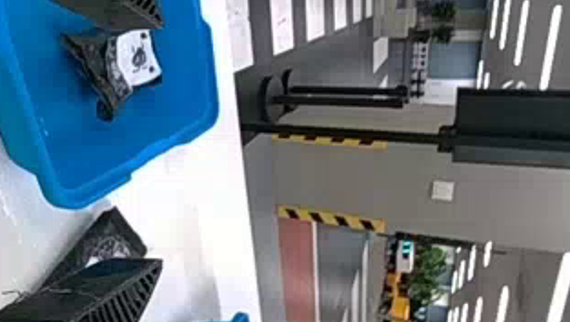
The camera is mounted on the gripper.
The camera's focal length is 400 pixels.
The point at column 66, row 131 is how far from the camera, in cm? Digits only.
38

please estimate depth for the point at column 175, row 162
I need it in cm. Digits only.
54

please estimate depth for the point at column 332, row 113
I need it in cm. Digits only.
290

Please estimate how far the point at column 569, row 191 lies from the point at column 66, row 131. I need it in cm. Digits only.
261

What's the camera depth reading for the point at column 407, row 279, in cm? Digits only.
1035

